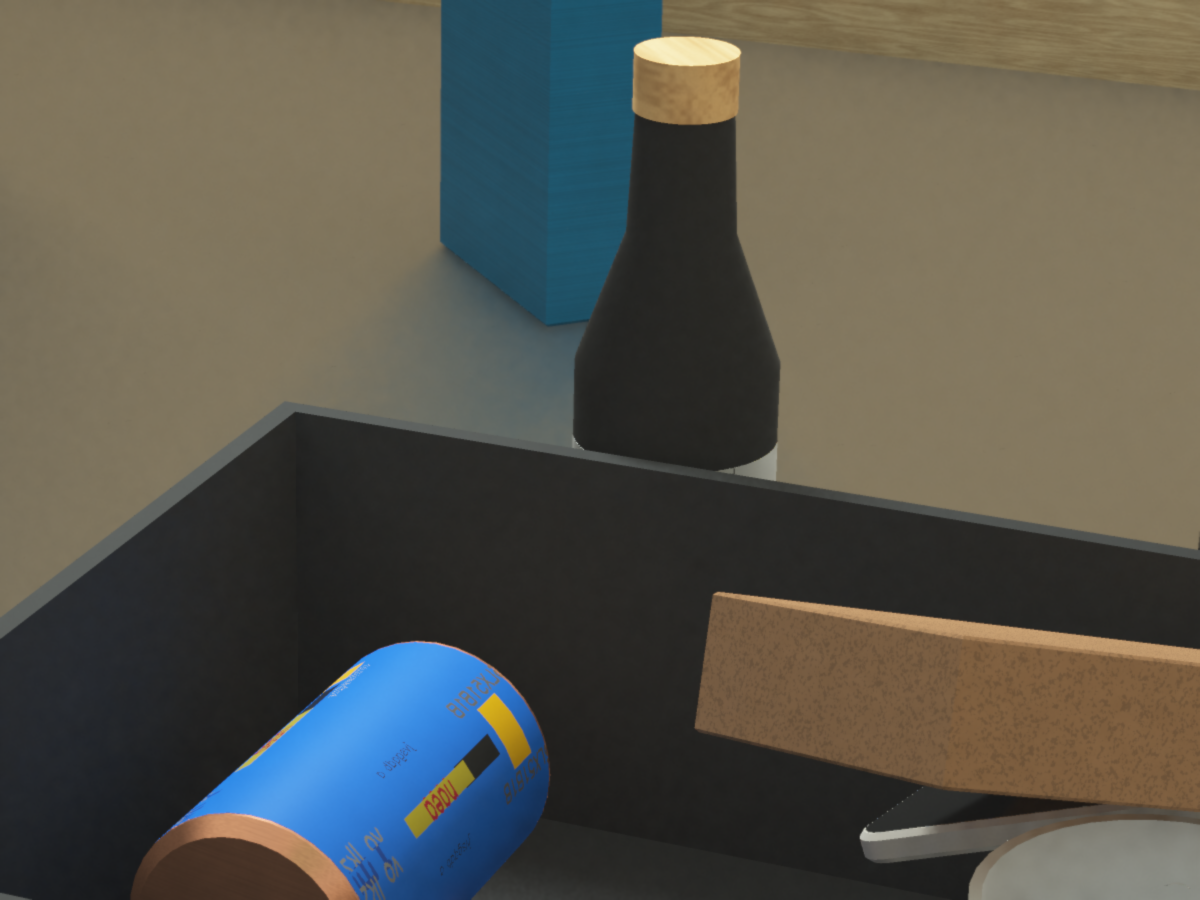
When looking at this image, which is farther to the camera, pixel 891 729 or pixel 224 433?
pixel 224 433

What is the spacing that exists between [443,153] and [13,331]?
1.626ft

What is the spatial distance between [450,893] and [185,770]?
0.466 ft

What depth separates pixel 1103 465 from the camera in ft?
10.588

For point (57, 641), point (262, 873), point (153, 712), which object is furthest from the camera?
point (153, 712)

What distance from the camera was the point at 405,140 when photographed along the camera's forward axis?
13.411ft

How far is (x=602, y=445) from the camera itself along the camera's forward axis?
3.437 ft

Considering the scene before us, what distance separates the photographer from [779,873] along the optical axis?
41.53 inches

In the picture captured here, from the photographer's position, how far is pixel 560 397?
3354 mm

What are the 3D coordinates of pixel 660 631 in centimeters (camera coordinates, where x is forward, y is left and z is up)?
(104.7, -1.7, -5.2)

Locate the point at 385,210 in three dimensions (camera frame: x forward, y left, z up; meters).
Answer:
(3.853, 0.227, 0.253)

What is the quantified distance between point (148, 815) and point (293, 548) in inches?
4.10

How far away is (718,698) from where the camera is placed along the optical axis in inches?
34.39

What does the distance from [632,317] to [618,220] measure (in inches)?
97.95

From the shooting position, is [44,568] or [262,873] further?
[44,568]

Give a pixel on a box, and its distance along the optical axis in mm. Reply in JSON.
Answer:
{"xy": [956, 702], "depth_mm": 799}

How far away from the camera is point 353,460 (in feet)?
3.491

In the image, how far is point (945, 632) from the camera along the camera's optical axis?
31.70 inches
